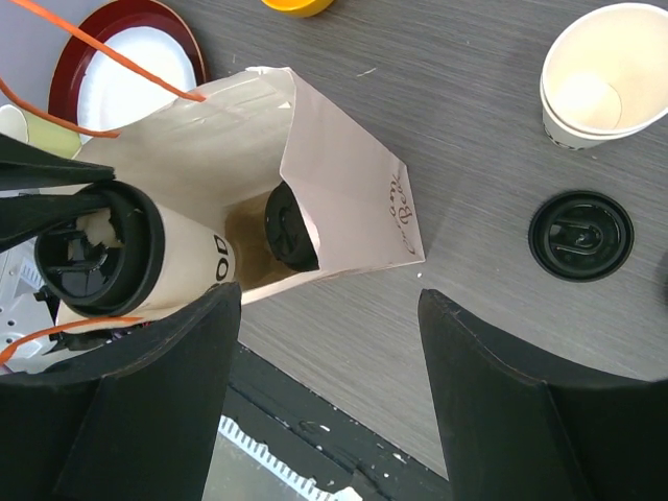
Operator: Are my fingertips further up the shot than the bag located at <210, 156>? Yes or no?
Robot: no
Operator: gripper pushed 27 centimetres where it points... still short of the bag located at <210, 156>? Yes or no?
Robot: no
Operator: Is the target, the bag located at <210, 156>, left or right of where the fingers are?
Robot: left
